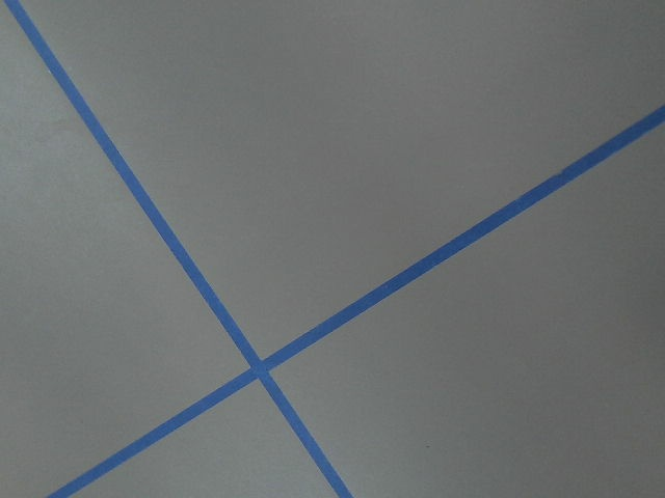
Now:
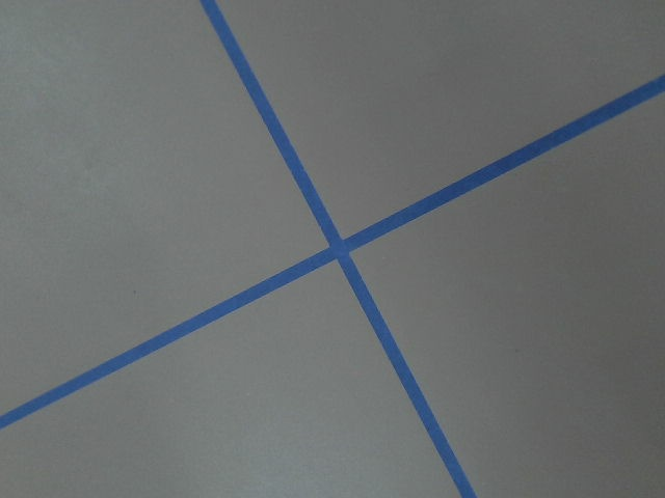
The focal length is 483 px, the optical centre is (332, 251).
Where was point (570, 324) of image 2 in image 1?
[477, 419]
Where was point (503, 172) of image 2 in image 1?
[398, 288]
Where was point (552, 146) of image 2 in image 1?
[439, 262]
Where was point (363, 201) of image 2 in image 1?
[276, 324]
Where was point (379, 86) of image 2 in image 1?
[277, 220]
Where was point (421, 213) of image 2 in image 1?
[329, 330]
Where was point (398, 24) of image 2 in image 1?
[287, 164]
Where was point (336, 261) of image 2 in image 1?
[258, 381]
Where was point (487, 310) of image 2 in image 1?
[401, 413]
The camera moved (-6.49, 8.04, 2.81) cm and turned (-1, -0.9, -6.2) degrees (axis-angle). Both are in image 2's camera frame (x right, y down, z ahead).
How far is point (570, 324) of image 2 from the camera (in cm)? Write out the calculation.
Same point in image 1: (477, 419)
Lens distortion: small
With the camera's turn undone = (477, 419) rotated by (1, 0.9, 6.2) degrees = (466, 425)
Parallax in x = 466 - 570 = -104 px
Pixels from centre = 466 - 332 = 134 px
Depth = (focal length × move right - pixels from centre × move ahead) / parallax = (483 × (-6.49) - 134 × 2.81) / (-104) = (-3134.67 - 376.54) / (-104) = -3511.21 / (-104) = 33.8 cm
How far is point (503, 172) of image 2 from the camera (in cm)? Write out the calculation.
Same point in image 1: (398, 288)
Lens distortion: small
With the camera's turn undone = (398, 288) rotated by (1, 0.9, 6.2) degrees = (402, 287)
Parallax in y = 287 - 172 = 115 px
Pixels from centre = 287 - 251 = 36 px
Depth = (focal length × move down - pixels from centre × move ahead) / parallax = (483 × 8.04 - 36 × 2.81) / 115 = (3883.32 - 101.16) / 115 = 3782.16 / 115 = 32.9 cm
